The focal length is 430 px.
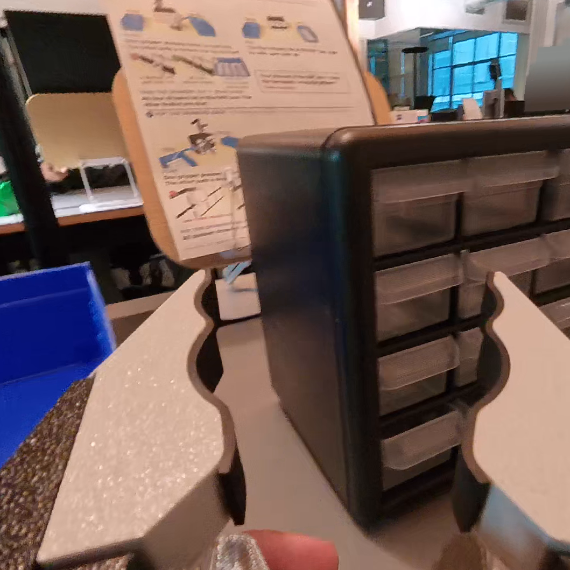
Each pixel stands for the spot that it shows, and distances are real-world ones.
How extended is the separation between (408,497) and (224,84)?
0.48 meters

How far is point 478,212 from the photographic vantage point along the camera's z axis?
0.700 feet

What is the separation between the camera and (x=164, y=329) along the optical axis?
0.356ft

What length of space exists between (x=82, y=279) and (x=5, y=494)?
0.43 m

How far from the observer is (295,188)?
217mm

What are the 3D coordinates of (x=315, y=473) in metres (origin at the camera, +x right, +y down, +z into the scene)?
(0.022, 0.130, 0.288)

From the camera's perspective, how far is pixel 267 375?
420 millimetres

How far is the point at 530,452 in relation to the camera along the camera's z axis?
0.216ft

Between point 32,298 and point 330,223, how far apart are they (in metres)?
0.38

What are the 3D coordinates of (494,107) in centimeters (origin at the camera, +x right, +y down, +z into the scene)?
(228.3, -189.9, 450.4)

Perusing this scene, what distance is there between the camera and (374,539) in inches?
9.09

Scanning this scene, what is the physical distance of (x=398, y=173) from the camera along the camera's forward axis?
18.4 centimetres

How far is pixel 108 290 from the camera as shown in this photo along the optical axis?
2.03 metres

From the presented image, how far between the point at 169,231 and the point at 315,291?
296mm

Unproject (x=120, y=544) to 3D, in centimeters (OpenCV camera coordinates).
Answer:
(-2.2, 3.6, 6.2)

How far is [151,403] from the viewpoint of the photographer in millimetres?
87
